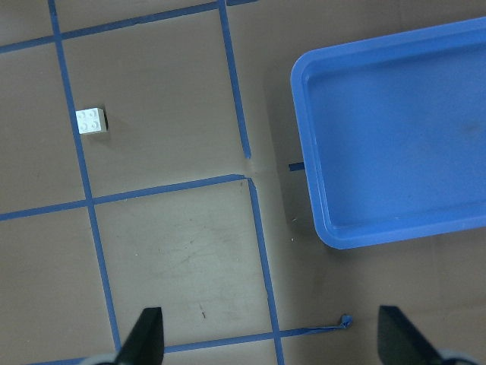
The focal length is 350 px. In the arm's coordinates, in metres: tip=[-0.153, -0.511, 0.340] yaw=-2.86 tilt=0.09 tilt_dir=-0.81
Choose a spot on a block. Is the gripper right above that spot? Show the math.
Block: at (92, 122)
Spot straight below the gripper: (266, 216)
Gap right in the image ~ -0.244 m
Gap up in the image ~ 0.140 m
Image right, in the arm's axes = (cos(yaw), sin(yaw)) = (cos(-2.86), sin(-2.86)) = (-0.961, -0.278)
Image up, in the arm's axes = (-sin(yaw), cos(yaw)) = (0.278, -0.961)
Move = gap right * image right + gap up * image up = -0.244 * (-0.961, -0.278) + 0.140 * (0.278, -0.961) = (0.273, -0.067) m
Target = tip + move = (-0.153, -0.511) + (0.273, -0.067) = (0.120, -0.578) m
Distance to move = sqrt(0.273**2 + (-0.067)**2) = 0.281 m
Lined up (within 0.02 m)? 0.281 >= 0.02, so no
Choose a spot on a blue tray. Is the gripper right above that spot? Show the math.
Blue tray: at (390, 106)
Spot straight below the gripper: (266, 216)
Gap right in the image ~ 0.175 m
Gap up in the image ~ 0.150 m
Image right, in the arm's axes = (cos(yaw), sin(yaw)) = (cos(-2.86), sin(-2.86)) = (-0.961, -0.278)
Image up, in the arm's axes = (-sin(yaw), cos(yaw)) = (0.278, -0.961)
Move = gap right * image right + gap up * image up = 0.175 * (-0.961, -0.278) + 0.150 * (0.278, -0.961) = (-0.126, -0.193) m
Target = tip + move = (-0.153, -0.511) + (-0.126, -0.193) = (-0.279, -0.704) m
Distance to move = sqrt((-0.126)**2 + (-0.193)**2) = 0.230 m
Lined up (within 0.02 m)? 0.230 >= 0.02, so no
